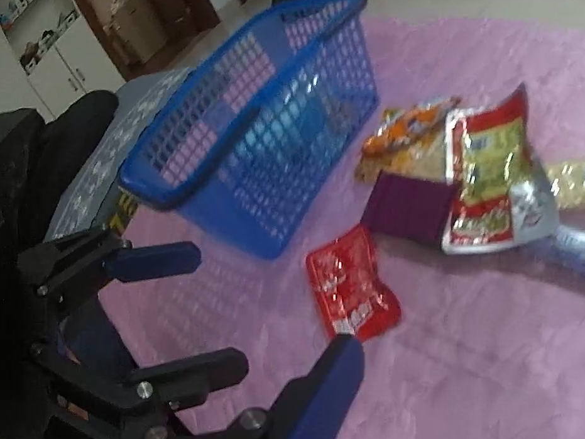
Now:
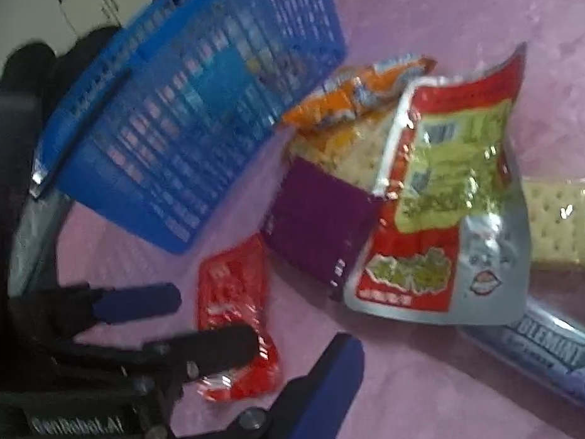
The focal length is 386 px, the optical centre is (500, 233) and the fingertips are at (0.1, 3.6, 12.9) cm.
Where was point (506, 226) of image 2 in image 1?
[537, 187]
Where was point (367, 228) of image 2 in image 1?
[449, 205]
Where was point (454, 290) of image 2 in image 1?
[514, 227]
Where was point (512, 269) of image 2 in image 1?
[545, 208]
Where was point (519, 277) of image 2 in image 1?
[551, 211]
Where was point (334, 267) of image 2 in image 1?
[432, 231]
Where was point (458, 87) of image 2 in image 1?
[482, 115]
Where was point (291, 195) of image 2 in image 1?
[385, 195]
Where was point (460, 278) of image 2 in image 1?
[516, 220]
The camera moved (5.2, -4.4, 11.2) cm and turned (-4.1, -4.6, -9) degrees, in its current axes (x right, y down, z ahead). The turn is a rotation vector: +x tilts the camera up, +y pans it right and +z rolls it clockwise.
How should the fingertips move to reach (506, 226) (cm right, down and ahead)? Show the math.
In image 1: (537, 187)
Lens distortion: small
With the camera's turn undone = (537, 187) rotated by (4.1, 4.6, 9) degrees = (578, 167)
Parallax in x = 578 − 506 = 72 px
Pixels from centre = 578 − 500 = 78 px
Depth = (focal length × move right − pixels from centre × move ahead) ÷ parallax = (386 × 5.2 − 78 × 11.2) ÷ 72 = (2007.2 − 873.6) ÷ 72 = 1133.6 ÷ 72 = 15.7 cm
Right of the camera = (x − centre x) × depth ÷ focal length = (506 − 500) × 15.7 ÷ 386 = 0.2 cm
Down from the camera = (y − centre y) × depth ÷ focal length = (226 − 233) × 15.7 ÷ 386 = -0.3 cm
Offset = (right, down, depth) − fingertips = (0.2, -0.3, 15.7) − (0.1, 3.6, 12.9) = (0.1, -3.9, 2.8) cm
Between the fingers? no
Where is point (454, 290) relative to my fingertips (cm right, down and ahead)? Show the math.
In image 1: (514, 227)
Lens distortion: small
With the camera's turn undone = (514, 227) rotated by (4.1, 4.6, 9) degrees = (548, 204)
Parallax in x = 548 − 454 = 94 px
Pixels from centre = 548 − 500 = 48 px
Depth = (focal length × move right − pixels from centre × move ahead) ÷ parallax = (386 × 5.2 − 48 × 11.2) ÷ 94 = (2007.2 − 537.6) ÷ 94 = 1469.6 ÷ 94 = 15.6 cm
Right of the camera = (x − centre x) × depth ÷ focal length = (454 − 500) × 15.6 ÷ 386 = -1.9 cm
Down from the camera = (y − centre y) × depth ÷ focal length = (290 − 233) × 15.6 ÷ 386 = 2.3 cm
Offset = (right, down, depth) − fingertips = (-1.9, 2.3, 15.6) − (0.1, 3.6, 12.9) = (-2.0, -1.3, 2.7) cm
Between the fingers? no
